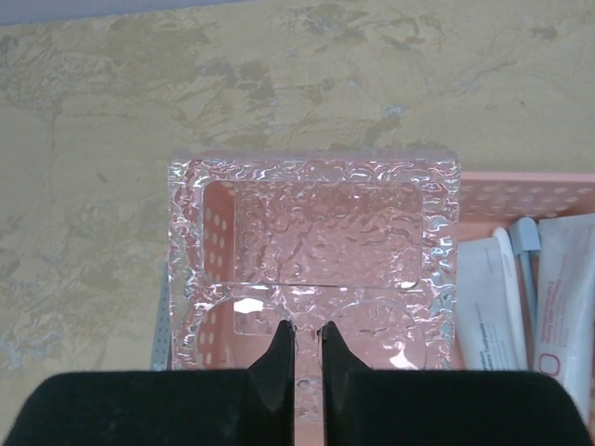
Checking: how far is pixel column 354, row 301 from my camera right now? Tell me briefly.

It's roughly 14cm from the lens.

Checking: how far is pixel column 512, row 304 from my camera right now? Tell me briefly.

It's roughly 29cm from the lens.

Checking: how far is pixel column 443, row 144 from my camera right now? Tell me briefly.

It's roughly 35cm from the lens.

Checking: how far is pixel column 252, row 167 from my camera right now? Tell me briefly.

It's roughly 15cm from the lens.

